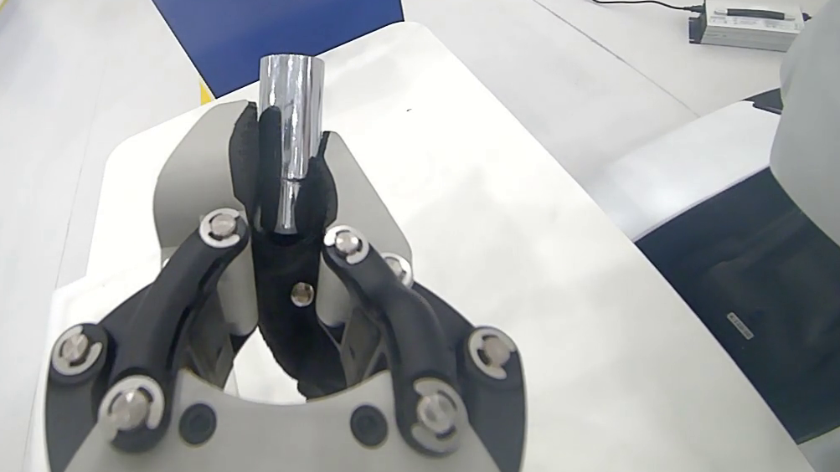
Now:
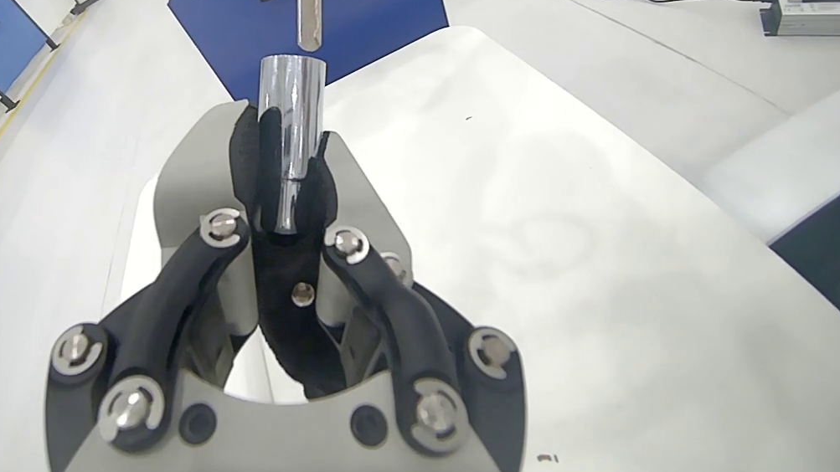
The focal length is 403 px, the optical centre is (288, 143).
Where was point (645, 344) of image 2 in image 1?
[519, 302]
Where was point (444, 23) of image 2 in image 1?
[399, 17]
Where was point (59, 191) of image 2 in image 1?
[13, 148]
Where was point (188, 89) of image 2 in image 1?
[150, 49]
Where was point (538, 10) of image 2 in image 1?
[493, 0]
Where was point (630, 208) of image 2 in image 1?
[524, 197]
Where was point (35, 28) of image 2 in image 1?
out of view
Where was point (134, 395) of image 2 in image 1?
on the gripper
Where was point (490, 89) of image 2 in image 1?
[430, 86]
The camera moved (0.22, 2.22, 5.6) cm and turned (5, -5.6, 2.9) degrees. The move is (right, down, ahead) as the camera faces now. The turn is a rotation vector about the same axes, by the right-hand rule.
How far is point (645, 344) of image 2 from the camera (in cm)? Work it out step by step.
In image 1: (519, 302)
Lens distortion: too large to triangulate
Depth by eye ≈ 25.4 cm
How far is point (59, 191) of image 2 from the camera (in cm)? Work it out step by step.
In image 1: (13, 148)
Lens distortion: small
With the camera's turn undone = (13, 148) rotated by (-5, 5.6, -2.9) degrees = (67, 194)
Shift in x = 67 - 59 = 8 px, too small to triangulate
Depth by eye ≈ 218.7 cm
